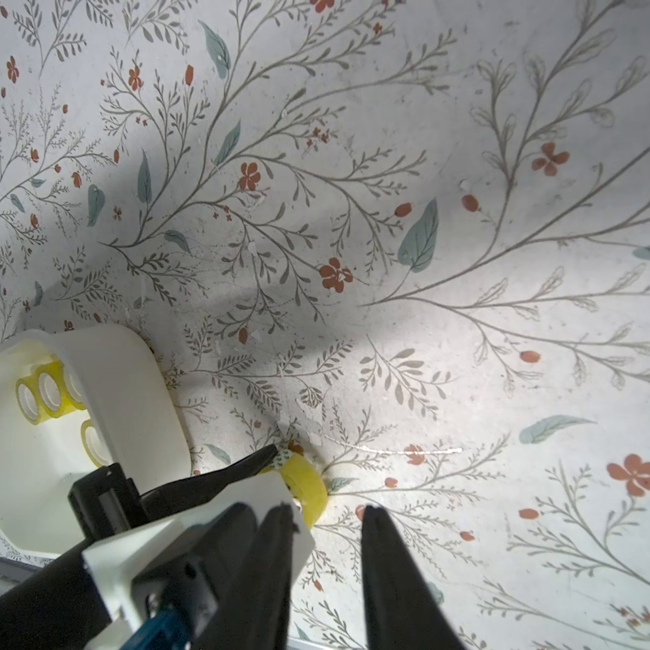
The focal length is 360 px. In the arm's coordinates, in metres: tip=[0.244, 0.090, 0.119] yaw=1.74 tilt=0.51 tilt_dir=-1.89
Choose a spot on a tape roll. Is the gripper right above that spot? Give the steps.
Tape roll: pixel (26, 389)
Going straight down, the gripper lands at: (428, 373)
Gap right in the image ≈ -0.382 m
Gap up in the image ≈ -0.077 m
Image right, in the arm's axes = (cos(yaw), sin(yaw)) = (cos(1.74), sin(1.74)) = (-0.168, 0.986)
Image up, in the arm's axes = (-sin(yaw), cos(yaw)) = (-0.986, -0.168)
Move = gap right × image right + gap up × image up = -0.382 × (-0.168, 0.986) + (-0.077) × (-0.986, -0.168) = (0.140, -0.364) m
Goal = tip + move = (0.244, 0.090) + (0.140, -0.364) = (0.384, -0.274) m
Length of the move = √(0.140² + (-0.364)²) = 0.390 m
Lined up (within 0.02 m)? 0.390 ≥ 0.02, so no
